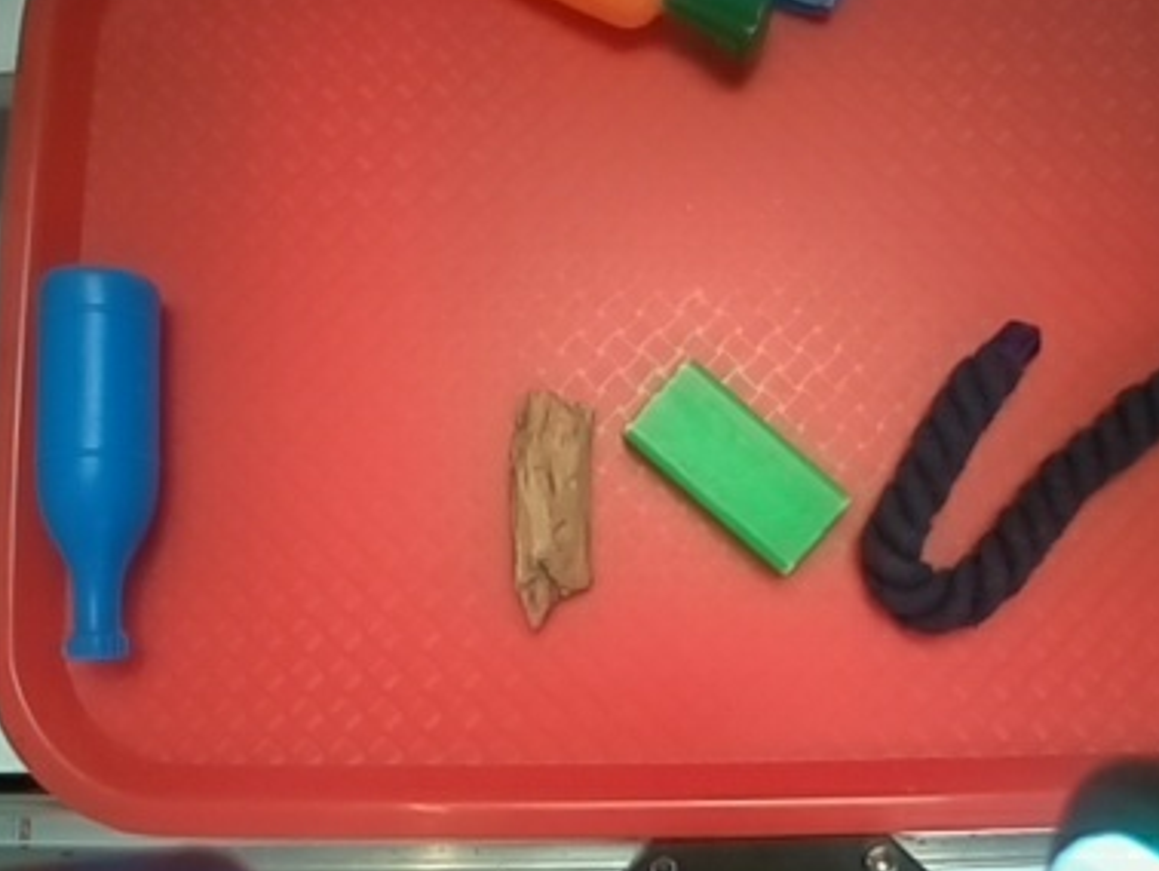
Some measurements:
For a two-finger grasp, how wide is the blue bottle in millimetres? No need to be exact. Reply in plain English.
The width of the blue bottle is 32 mm.
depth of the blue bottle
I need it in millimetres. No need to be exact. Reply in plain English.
In this image, the depth of the blue bottle is roughly 268 mm.
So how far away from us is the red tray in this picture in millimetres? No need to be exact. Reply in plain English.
The distance between the lens and the red tray is 297 mm.
